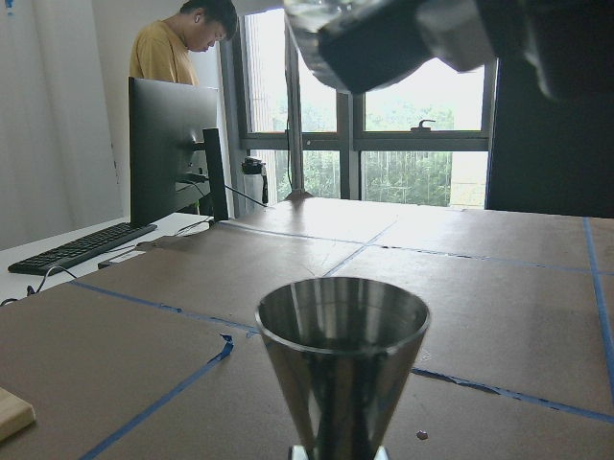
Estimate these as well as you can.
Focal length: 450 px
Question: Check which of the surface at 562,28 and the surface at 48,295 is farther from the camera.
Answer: My answer is the surface at 48,295.

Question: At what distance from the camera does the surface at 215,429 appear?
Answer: The depth is 0.407 metres.

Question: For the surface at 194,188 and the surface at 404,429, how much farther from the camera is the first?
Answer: The surface at 194,188 sits 0.841 metres further back.

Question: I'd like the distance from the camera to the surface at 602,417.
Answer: Looks like 0.401 metres.

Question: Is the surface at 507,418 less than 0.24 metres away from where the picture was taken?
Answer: no

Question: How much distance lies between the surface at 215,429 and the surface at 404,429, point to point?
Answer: Close to 0.171 metres.

